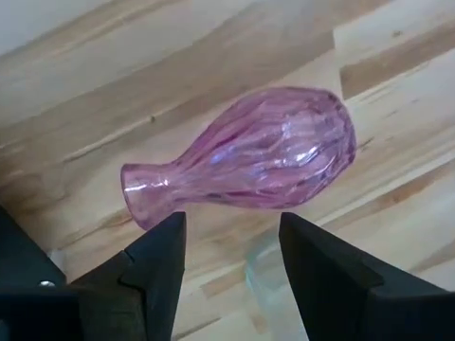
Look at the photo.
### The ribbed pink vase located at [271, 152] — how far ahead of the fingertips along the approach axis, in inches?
1.3 in

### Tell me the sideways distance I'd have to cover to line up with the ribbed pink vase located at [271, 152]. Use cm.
Right: 1.7 cm

